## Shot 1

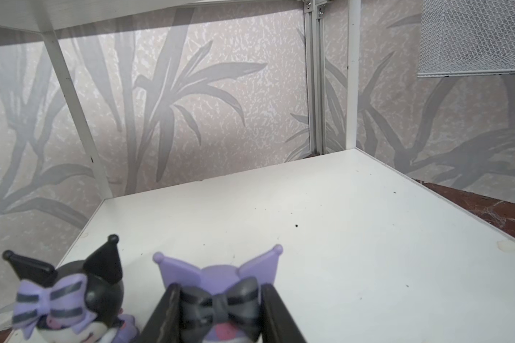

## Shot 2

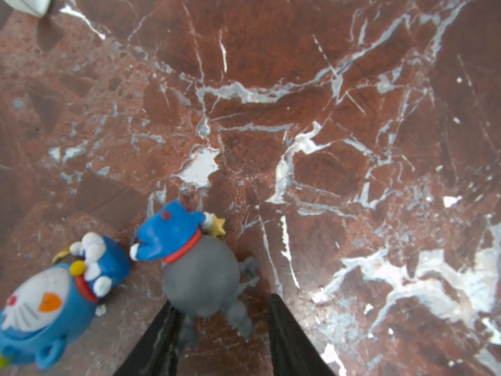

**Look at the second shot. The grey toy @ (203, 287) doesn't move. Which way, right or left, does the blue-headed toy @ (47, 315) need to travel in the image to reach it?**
right

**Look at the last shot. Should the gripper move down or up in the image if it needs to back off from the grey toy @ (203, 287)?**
down

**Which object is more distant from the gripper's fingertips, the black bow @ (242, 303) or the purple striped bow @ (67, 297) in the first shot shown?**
purple striped bow

